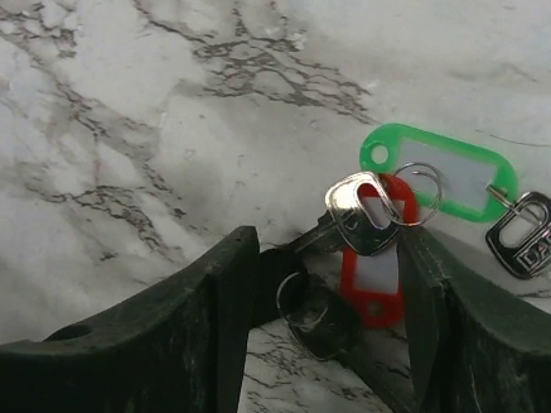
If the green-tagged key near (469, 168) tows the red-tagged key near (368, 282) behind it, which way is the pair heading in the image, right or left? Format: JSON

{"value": "right"}

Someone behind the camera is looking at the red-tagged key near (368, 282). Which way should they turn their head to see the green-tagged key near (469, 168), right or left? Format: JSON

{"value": "right"}

